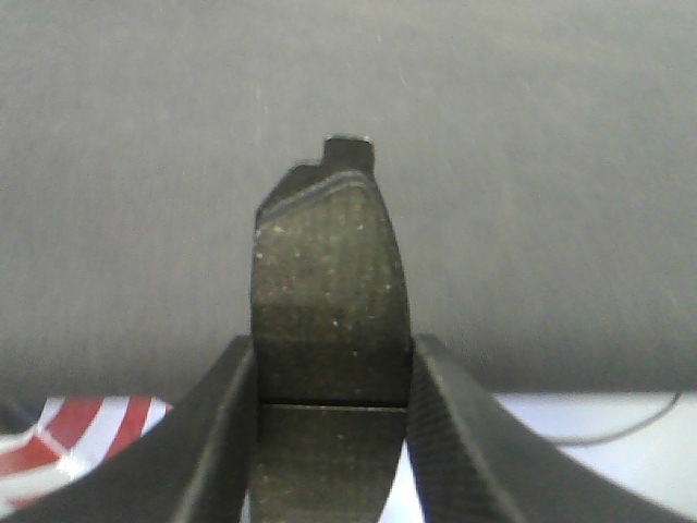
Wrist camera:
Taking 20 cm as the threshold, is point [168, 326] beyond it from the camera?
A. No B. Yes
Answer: B
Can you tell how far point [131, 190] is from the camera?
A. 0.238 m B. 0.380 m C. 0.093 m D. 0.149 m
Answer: B
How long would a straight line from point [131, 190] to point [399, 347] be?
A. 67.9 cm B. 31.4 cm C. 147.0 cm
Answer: B
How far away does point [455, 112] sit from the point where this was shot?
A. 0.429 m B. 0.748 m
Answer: A
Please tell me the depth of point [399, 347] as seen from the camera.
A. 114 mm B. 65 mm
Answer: A
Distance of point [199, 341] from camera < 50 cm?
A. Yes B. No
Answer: A
